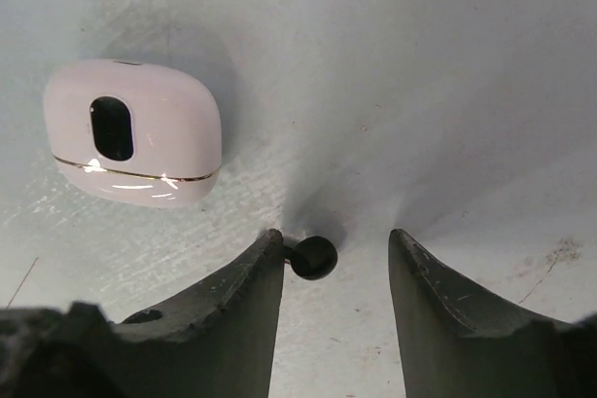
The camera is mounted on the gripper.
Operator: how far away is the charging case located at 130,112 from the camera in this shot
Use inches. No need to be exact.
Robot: 5 inches
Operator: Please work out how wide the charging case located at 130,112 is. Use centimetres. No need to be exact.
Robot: 5 centimetres
